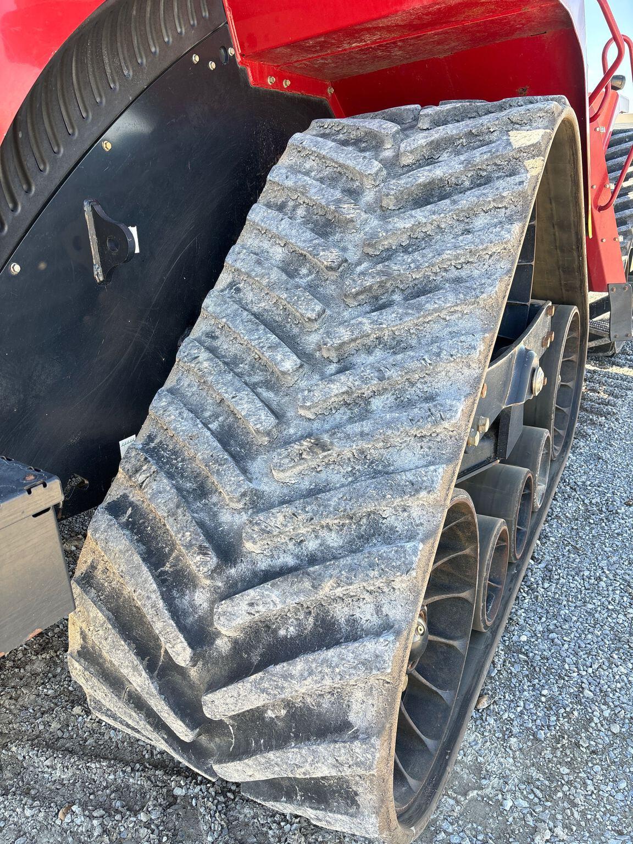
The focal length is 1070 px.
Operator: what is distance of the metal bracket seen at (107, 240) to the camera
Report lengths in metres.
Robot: 2.57
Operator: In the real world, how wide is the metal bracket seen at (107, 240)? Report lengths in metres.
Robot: 0.10
